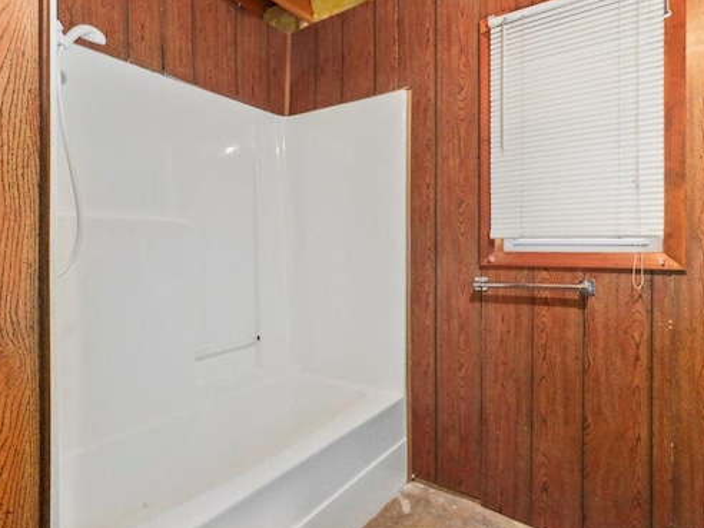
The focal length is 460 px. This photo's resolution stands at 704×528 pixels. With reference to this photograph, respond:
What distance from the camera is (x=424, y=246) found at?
2100 mm

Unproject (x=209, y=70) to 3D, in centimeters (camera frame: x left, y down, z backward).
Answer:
(69, -93, -218)

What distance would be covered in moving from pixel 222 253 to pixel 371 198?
30.2 inches

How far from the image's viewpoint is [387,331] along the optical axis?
7.24 feet

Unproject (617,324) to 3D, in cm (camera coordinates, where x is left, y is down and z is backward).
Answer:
(-95, 22, -166)

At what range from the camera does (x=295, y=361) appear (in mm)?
2521

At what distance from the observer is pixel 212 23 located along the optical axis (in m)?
2.18

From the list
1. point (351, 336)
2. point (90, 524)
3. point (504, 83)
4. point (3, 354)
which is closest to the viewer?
point (3, 354)

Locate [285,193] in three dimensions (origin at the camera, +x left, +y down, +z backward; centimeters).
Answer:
(37, -39, -252)

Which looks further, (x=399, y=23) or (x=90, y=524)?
(x=399, y=23)

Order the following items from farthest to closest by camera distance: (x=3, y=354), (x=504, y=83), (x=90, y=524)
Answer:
(x=504, y=83) → (x=90, y=524) → (x=3, y=354)

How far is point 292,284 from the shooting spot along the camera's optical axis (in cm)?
254

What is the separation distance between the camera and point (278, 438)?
208 centimetres

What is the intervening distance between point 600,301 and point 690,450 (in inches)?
21.7

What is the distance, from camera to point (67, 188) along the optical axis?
1.57 meters

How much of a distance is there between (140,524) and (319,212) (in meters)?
1.59

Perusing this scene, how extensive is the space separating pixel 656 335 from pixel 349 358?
1.31 meters

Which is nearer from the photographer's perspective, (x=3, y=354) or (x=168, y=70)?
(x=3, y=354)

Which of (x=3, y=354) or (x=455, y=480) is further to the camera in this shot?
(x=455, y=480)

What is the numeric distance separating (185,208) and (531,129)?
1479 millimetres

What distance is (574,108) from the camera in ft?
5.62

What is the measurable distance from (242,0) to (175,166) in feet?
3.62

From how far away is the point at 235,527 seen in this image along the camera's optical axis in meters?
1.32
